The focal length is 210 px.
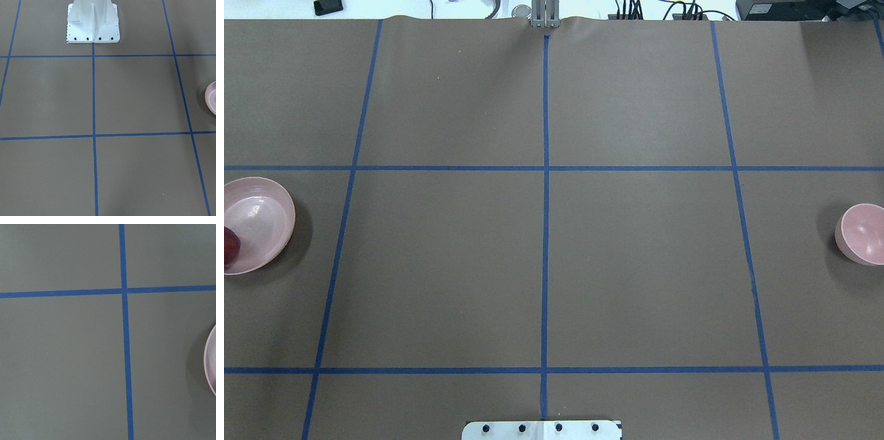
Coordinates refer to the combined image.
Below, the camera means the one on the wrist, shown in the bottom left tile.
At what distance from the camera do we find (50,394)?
37.3 centimetres

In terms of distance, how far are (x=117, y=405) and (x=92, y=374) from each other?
7.1 cm

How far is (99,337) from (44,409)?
163 millimetres

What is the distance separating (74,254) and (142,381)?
264mm

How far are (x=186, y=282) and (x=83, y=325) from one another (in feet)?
0.68

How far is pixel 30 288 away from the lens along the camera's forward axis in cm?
37.9

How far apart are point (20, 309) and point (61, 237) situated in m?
0.15

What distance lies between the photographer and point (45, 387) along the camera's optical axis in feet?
1.23

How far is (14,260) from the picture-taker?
0.38m

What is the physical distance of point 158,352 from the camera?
38.5cm

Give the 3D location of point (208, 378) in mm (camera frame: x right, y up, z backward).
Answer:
(168, -78, -356)

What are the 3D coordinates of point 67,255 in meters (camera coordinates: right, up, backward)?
(-0.074, 0.141, -0.384)

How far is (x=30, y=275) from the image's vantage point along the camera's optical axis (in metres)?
0.38

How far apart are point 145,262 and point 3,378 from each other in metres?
0.34

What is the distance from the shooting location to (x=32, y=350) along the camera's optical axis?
375 millimetres

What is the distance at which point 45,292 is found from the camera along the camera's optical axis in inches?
14.96

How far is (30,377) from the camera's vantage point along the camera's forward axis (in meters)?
0.37

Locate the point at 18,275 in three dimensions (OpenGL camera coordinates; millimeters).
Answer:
(-165, 104, -379)
